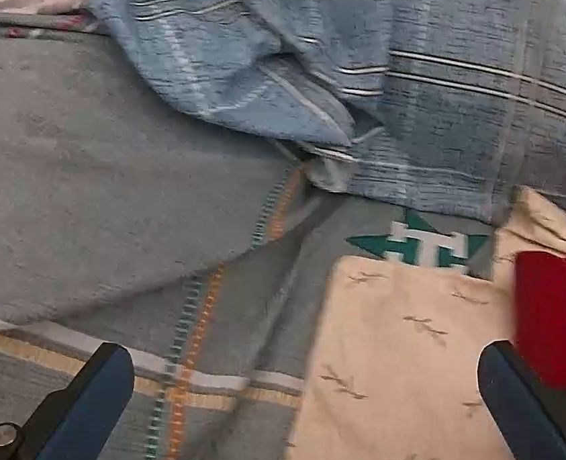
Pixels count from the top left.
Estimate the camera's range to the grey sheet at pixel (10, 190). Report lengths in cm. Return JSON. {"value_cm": 12.8}
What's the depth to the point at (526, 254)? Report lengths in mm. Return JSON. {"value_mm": 217}
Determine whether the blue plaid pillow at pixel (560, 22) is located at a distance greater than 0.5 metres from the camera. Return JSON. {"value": false}
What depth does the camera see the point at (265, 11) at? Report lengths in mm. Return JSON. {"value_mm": 223}
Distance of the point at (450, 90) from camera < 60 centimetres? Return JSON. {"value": true}
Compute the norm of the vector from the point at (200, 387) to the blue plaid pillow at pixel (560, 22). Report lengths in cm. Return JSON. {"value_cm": 31.0}
